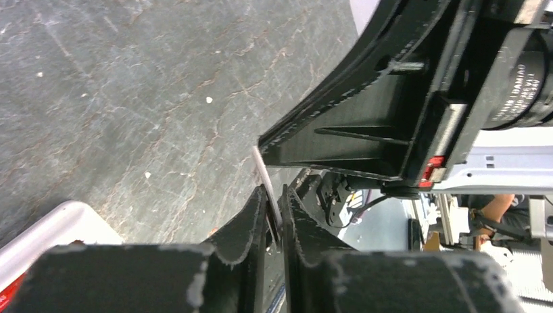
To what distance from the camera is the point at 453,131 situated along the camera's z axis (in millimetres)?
139

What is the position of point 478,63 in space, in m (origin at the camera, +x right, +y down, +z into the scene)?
(0.087, -0.040, 0.123)

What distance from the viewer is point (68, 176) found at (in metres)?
0.194

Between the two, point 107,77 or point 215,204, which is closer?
point 107,77

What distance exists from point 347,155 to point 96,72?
18.7 centimetres

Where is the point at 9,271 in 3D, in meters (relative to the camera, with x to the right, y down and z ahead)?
(-0.141, 0.061, 0.154)

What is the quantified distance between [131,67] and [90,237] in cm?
13.2

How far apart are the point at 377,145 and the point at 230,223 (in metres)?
0.104

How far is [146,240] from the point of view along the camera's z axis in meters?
0.233

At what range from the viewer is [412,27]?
0.406 ft

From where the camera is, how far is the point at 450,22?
0.388 feet

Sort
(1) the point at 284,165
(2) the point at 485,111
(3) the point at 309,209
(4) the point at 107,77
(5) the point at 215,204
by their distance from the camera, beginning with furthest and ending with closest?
(3) the point at 309,209
(5) the point at 215,204
(4) the point at 107,77
(1) the point at 284,165
(2) the point at 485,111

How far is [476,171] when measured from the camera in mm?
383

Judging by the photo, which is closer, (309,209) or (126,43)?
(126,43)

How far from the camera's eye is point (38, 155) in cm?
18.1

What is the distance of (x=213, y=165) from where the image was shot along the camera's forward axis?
293 mm
